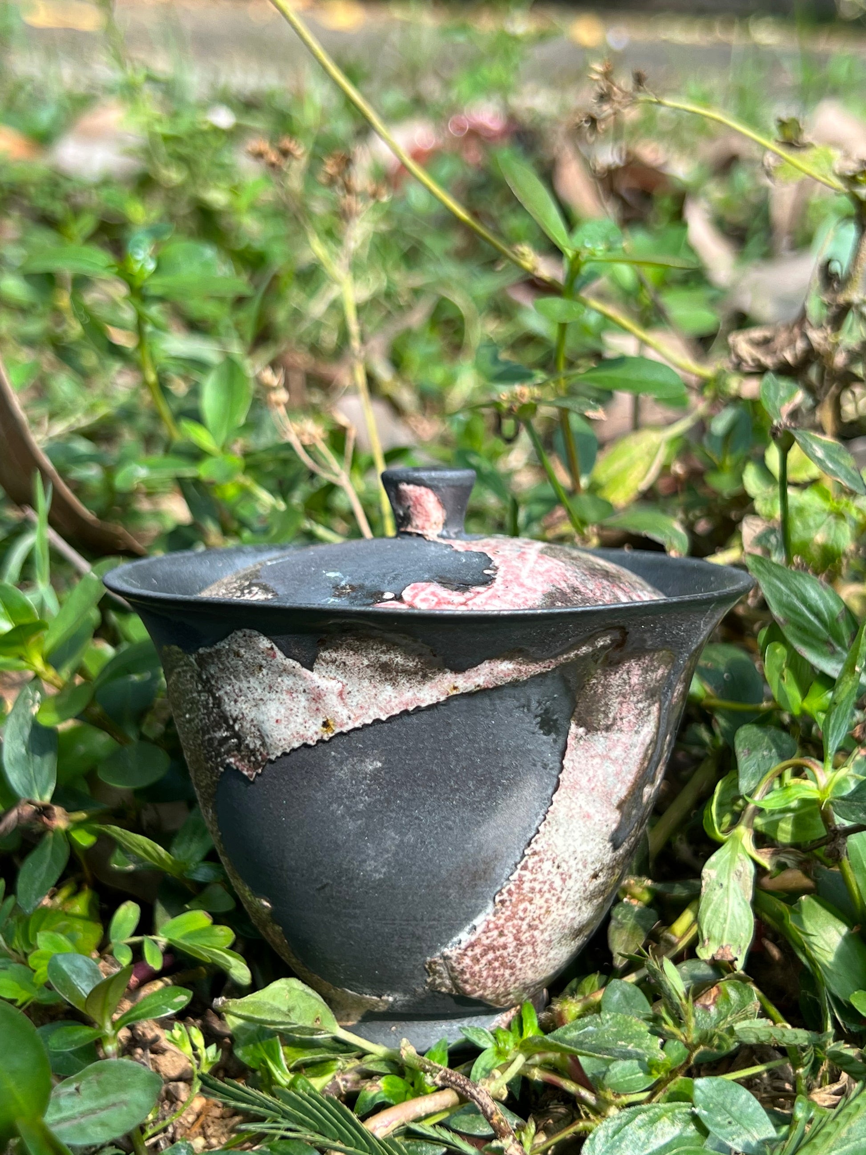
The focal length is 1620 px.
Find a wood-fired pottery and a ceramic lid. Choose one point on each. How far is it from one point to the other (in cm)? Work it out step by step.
Wood-fired pottery: at (425, 742), depth ≈ 23.4 cm
Ceramic lid: at (434, 563), depth ≈ 24.9 cm
Offset across the image ≈ 2.6 cm
Depth offset = 24.9 - 23.4 = 1.5 cm
Straight-line distance = √(offset across the image² + depth offset²) = √(2.6² + 1.5²) = 3.0 cm
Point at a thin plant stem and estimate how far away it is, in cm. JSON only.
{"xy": [365, 397], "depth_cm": 34.9}
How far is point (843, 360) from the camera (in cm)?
33.0
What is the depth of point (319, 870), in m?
0.242
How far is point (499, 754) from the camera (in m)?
0.236
